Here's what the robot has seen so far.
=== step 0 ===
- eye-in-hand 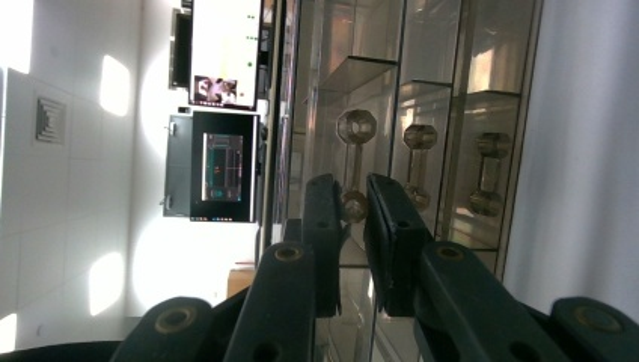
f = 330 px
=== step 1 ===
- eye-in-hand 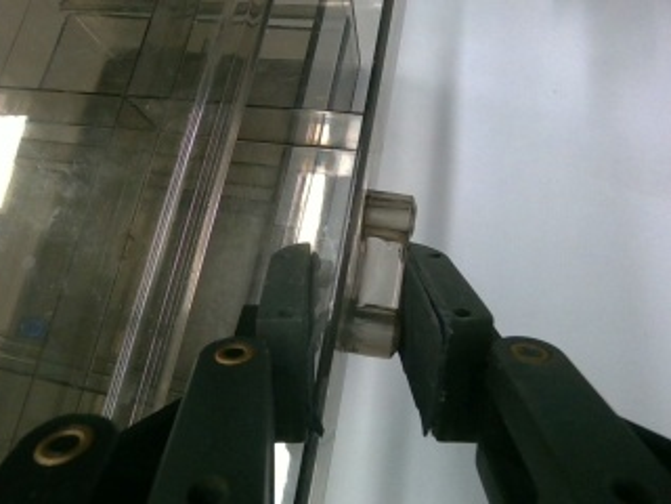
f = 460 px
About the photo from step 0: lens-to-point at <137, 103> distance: 11.1 ft.
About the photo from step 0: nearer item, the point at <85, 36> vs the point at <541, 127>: The point at <541, 127>.
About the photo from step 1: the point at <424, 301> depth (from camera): 0.3 ft.
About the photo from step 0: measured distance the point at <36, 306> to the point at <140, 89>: 6.9 ft.
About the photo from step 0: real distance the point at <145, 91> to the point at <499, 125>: 12.6 ft.
